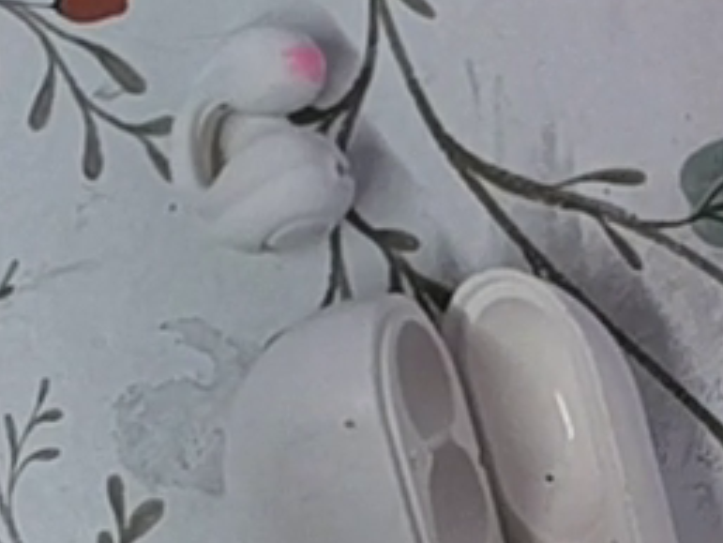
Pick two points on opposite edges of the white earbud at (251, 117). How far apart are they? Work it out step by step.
Physical span: about 2.7 cm
Endpoints: (233, 37), (281, 248)
Apparent span = sqrt((281 - 233)^2 + (248 - 37)^2) = 216 px
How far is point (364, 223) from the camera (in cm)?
12.3
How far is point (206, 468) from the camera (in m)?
0.121
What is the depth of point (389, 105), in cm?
12.4
